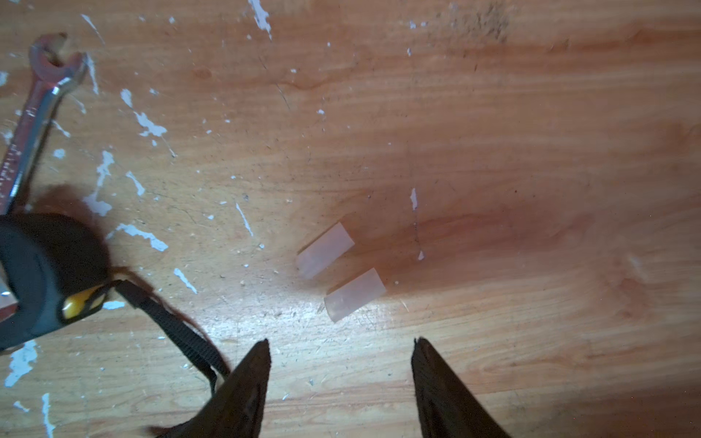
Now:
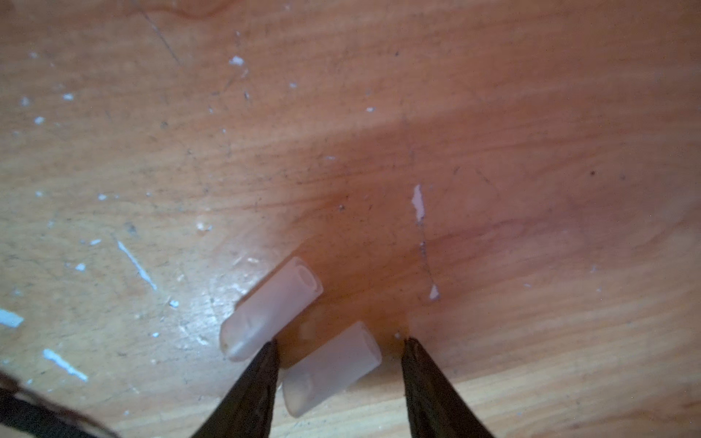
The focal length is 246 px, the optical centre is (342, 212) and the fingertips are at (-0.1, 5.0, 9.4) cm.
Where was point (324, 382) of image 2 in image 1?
[350, 305]
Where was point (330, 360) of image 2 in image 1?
[354, 291]
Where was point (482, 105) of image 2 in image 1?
[451, 147]
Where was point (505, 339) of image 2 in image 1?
[465, 293]
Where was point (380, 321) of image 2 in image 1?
[387, 270]
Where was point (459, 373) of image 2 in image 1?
[435, 314]
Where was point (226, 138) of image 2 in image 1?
[309, 151]
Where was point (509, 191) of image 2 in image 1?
[466, 197]
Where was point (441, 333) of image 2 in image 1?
[424, 283]
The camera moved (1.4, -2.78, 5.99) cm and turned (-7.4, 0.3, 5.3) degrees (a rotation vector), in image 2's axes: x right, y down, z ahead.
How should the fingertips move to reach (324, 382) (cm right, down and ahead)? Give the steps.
Same point in image 1: (350, 305)
Lens distortion: small
Corrected for the turn = (350, 305) rotated by (7.4, -0.3, -5.3) degrees = (355, 269)
Disparity in y = 269 − 382 = -113 px
Pixels from centre = 269 − 212 = 57 px
Depth = (focal length × move down − pixels from centre × move ahead) / disparity = (246 × (-2.78) − 57 × 5.99) / (-113) = (-683.88 − 341.43) / (-113) = -1025.31 / (-113) = 9.1 cm
Right of the camera ≈ -0.7 cm
Down from the camera ≈ 5.9 cm
Offset = (right, down, depth) − fingertips = (-0.7, 5.9, 9.1) − (-0.1, 5.0, 9.4) = (-0.6, 0.9, -0.3) cm
Between the fingers? yes
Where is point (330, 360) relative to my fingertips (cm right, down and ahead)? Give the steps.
Same point in image 1: (354, 291)
Lens distortion: small
Corrected for the turn = (354, 291) rotated by (7.4, -0.3, -5.3) degrees = (358, 256)
Disparity in y = 256 − 360 = -104 px
Pixels from centre = 256 − 212 = 44 px
Depth = (focal length × move down − pixels from centre × move ahead) / disparity = (246 × (-2.78) − 44 × 5.99) / (-104) = (-683.88 − 263.56) / (-104) = -947.44 / (-104) = 9.1 cm
Right of the camera ≈ -0.4 cm
Down from the camera ≈ 5.2 cm
Offset = (right, down, depth) − fingertips = (-0.4, 5.2, 9.1) − (-0.1, 5.0, 9.4) = (-0.3, 0.2, -0.3) cm
Between the fingers? yes
